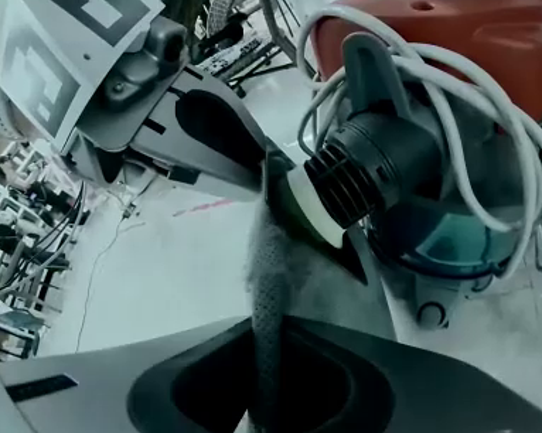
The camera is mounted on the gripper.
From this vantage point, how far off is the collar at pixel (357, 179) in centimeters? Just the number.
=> 10.7
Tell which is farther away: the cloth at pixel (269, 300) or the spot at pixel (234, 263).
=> spot at pixel (234, 263)
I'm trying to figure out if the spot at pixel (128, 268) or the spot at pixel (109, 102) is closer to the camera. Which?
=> spot at pixel (109, 102)
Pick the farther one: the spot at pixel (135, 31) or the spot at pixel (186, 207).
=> spot at pixel (186, 207)
